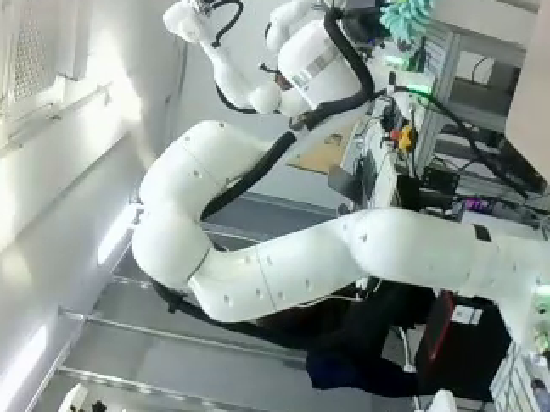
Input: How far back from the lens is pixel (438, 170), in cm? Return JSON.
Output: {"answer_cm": 230}
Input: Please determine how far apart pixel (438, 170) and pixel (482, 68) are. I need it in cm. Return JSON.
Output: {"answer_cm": 83}
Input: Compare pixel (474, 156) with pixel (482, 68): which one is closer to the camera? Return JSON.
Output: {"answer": "pixel (474, 156)"}
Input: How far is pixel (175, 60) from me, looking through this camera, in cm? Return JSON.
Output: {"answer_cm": 558}
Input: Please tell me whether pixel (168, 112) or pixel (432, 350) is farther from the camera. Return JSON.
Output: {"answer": "pixel (168, 112)"}
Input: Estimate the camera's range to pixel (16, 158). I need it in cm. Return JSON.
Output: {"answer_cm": 288}
